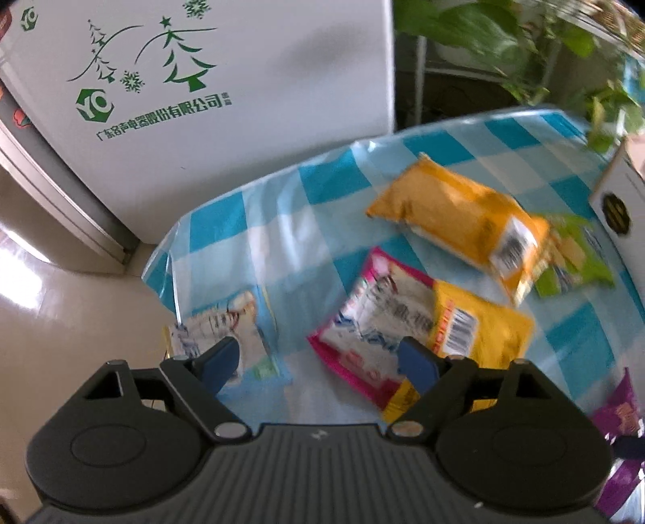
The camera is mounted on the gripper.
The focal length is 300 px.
Operator: Distance between the spot at pixel [202, 427] and the pale blue packet @ [229, 326] please
Robot: Estimated: 12.1 centimeters.
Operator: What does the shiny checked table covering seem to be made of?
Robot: Thin plastic
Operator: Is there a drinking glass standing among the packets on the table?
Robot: No, there isn't
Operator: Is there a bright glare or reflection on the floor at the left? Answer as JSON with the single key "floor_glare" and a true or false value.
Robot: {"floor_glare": true}
